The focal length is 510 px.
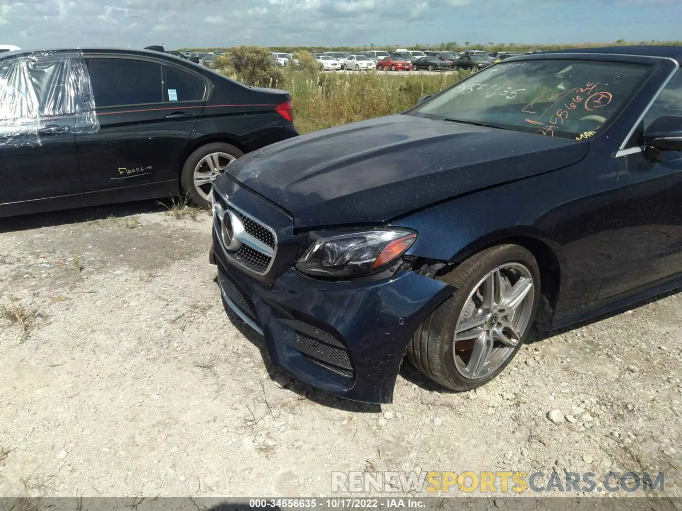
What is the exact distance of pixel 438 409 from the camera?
2619 mm

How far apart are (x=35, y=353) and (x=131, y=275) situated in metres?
1.08

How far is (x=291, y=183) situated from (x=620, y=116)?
185 cm

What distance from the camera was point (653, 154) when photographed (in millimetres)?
2799

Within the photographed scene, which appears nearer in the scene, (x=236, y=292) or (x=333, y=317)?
(x=333, y=317)

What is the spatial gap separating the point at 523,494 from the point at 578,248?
124 cm

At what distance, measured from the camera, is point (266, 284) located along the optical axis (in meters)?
2.44

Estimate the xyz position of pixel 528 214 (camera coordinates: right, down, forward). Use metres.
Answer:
(0.88, -0.19, 2.40)

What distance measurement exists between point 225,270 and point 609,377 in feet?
7.35

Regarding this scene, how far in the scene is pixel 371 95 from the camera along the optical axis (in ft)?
34.0

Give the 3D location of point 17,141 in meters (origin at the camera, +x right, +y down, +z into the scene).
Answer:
(-2.86, -1.01, 4.51)

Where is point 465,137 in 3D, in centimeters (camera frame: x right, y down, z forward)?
(72, -68, 294)

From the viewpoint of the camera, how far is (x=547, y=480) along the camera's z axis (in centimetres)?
221

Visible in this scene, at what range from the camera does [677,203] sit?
295 centimetres

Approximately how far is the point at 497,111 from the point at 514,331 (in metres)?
1.54

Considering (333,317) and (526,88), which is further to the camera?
(526,88)

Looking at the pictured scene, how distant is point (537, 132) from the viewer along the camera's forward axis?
9.80ft

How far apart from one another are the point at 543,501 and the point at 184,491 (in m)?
1.49

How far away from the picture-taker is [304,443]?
7.86 feet

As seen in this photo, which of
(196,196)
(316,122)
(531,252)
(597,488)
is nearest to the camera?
(597,488)

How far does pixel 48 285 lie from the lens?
3861mm

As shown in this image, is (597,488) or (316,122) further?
(316,122)

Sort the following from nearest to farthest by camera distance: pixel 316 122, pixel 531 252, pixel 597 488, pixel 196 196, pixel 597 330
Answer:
pixel 597 488 < pixel 531 252 < pixel 597 330 < pixel 196 196 < pixel 316 122
